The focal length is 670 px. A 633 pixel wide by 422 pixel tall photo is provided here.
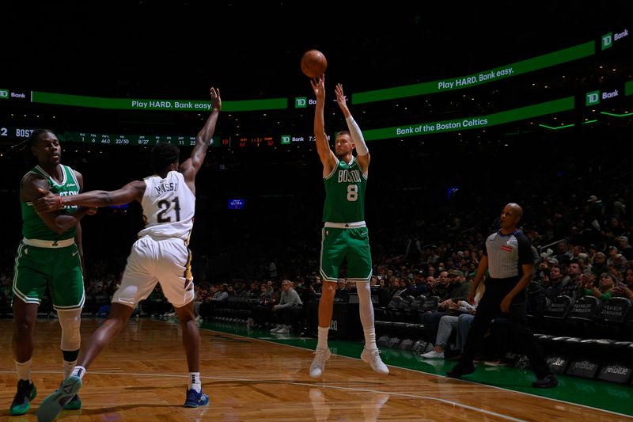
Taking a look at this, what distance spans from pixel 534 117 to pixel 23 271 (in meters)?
20.4

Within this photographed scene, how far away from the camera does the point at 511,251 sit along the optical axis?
6.48 m

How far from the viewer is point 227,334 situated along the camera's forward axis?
1307 cm

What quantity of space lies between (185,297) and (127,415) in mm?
822

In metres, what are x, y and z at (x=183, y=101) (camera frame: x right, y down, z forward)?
(-5.76, -4.75, 29.03)

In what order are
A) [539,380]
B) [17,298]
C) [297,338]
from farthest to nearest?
[297,338]
[539,380]
[17,298]

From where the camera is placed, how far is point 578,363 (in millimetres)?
7297

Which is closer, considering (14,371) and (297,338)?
(14,371)

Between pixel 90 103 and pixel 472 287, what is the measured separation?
25129mm

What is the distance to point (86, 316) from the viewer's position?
21.0 metres

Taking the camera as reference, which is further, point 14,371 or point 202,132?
point 14,371

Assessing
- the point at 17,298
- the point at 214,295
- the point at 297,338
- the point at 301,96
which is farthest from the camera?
the point at 301,96

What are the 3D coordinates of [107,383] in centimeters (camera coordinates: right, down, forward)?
(-179, 147, 570)

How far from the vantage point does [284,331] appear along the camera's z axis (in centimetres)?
1372

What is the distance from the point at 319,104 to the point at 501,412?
2.92 meters

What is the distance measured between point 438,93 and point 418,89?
79 centimetres

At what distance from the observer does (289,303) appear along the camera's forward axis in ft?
46.3

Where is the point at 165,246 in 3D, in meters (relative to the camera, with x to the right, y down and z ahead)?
(-0.99, 0.23, 4.37)

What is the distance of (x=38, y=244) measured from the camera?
4.50 metres

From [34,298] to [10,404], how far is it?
79 cm

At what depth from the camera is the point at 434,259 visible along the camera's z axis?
17.1 metres

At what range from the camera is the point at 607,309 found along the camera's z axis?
7160 mm
